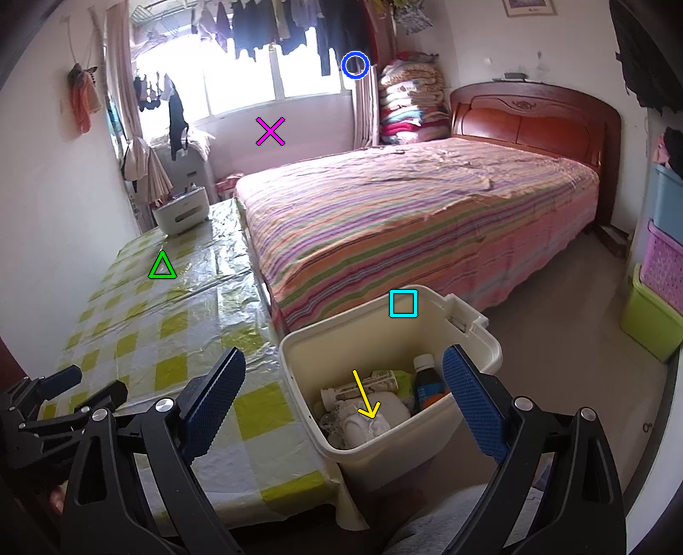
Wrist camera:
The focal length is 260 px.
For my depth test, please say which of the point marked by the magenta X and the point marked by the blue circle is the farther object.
the point marked by the magenta X

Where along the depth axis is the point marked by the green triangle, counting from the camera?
roughly 23.3 in

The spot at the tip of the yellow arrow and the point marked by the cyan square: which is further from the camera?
the point marked by the cyan square

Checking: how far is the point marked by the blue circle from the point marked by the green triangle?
roughly 104.0 in

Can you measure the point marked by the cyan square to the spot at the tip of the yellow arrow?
roughly 6.4 in

